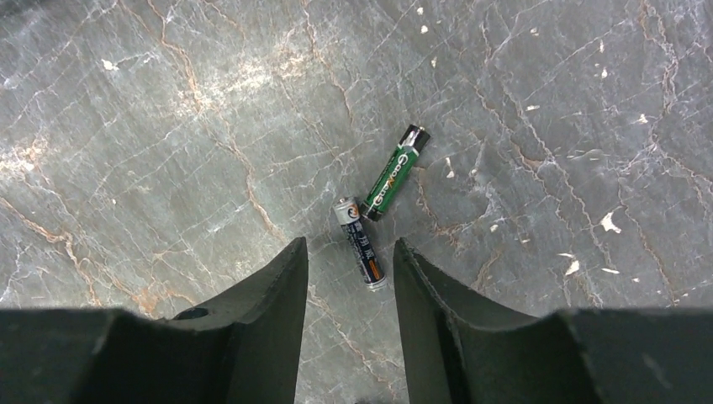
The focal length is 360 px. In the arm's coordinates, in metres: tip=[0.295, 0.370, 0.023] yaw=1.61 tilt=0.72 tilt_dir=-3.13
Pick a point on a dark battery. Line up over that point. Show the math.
Dark battery: pixel (361, 242)
Where the gripper would land: (350, 240)
Offset right in the image ≈ 0.004 m
Offset up in the image ≈ -0.001 m
Image right, in the arm's axes = (cos(yaw), sin(yaw)) = (cos(1.61), sin(1.61)) = (-0.039, 0.999)
Image up, in the arm's axes = (-sin(yaw), cos(yaw)) = (-0.999, -0.039)
Move = offset right × image right + offset up × image up = 0.004 × (-0.039, 0.999) + (-0.001) × (-0.999, -0.039) = (0.001, 0.004) m
Goal = tip + move = (0.295, 0.370) + (0.001, 0.004) = (0.296, 0.374) m
Length of the move = √(0.001² + 0.004²) = 0.004 m
Lined up before moving (within 0.02 m)? 0.004 < 0.02, so yes
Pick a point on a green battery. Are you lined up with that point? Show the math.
Green battery: pixel (393, 172)
Where the gripper would land: (350, 240)
Offset right in the image ≈ 0.017 m
Offset up in the image ≈ 0.029 m
Image right, in the arm's axes = (cos(yaw), sin(yaw)) = (cos(1.61), sin(1.61)) = (-0.039, 0.999)
Image up, in the arm's axes = (-sin(yaw), cos(yaw)) = (-0.999, -0.039)
Move = offset right × image right + offset up × image up = 0.017 × (-0.039, 0.999) + 0.029 × (-0.999, -0.039) = (-0.030, 0.016) m
Goal = tip + move = (0.295, 0.370) + (-0.030, 0.016) = (0.265, 0.386) m
Length of the move = √((-0.030)² + 0.016²) = 0.034 m
Lined up (within 0.02 m)? 0.034 ≥ 0.02, so no
